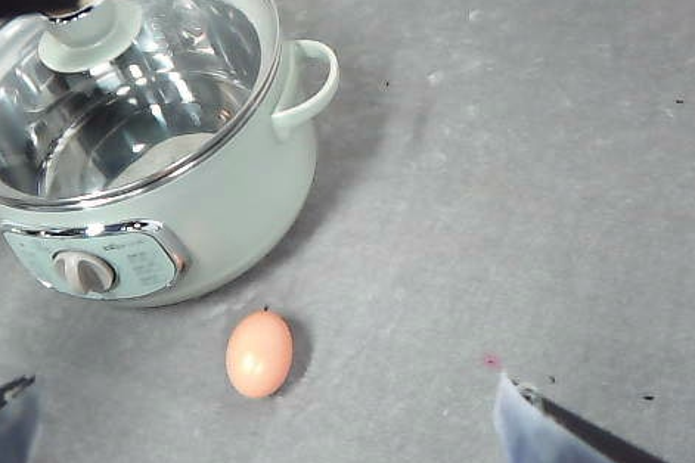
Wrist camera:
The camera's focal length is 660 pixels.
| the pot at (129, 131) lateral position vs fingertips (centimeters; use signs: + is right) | -12 |
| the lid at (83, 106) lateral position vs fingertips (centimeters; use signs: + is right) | -15 |
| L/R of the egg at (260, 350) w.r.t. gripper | left |
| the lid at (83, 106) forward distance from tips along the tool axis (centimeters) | 41 |
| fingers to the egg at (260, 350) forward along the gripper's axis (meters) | 0.25 |
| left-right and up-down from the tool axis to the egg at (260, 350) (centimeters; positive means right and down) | -1, 13 |
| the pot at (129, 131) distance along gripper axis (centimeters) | 42 |
